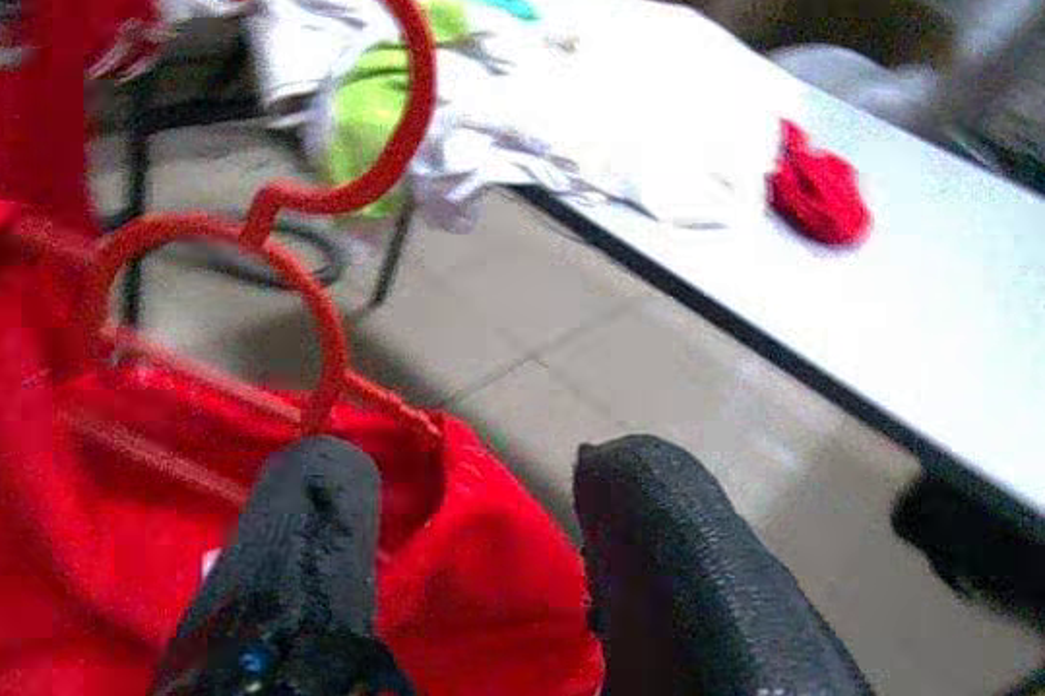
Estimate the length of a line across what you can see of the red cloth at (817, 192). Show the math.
True size ≈ 9.1 cm
Edge pixels: (780, 165), (868, 229)
Apparent size = √((868 − 780)² + (229 − 165)²) = 109 px
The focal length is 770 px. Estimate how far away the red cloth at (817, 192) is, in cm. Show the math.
Depth = focal length × true size / apparent size = 770 × 9.1 / 109 = 64.3 cm
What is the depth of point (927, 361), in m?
0.504
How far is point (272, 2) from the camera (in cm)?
64.1
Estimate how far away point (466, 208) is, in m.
0.578
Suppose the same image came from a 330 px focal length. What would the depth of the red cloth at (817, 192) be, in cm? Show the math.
Depth = focal length × true size / apparent size = 330 × 9.1 / 109 = 27.6 cm
